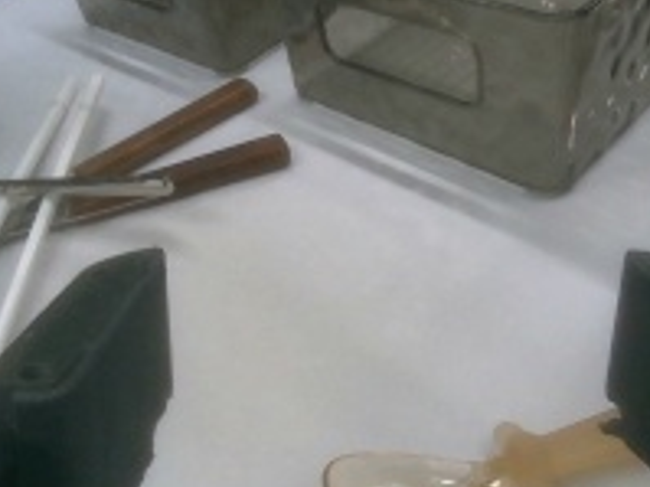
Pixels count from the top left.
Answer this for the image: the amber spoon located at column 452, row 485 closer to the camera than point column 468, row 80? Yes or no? yes
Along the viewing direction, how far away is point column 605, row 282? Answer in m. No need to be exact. 0.24 metres
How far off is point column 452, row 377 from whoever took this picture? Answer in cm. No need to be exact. 22 centimetres
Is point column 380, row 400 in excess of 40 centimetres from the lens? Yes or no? no
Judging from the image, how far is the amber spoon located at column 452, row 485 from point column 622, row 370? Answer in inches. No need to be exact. 4 inches
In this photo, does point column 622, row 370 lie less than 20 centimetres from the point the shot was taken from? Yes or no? yes
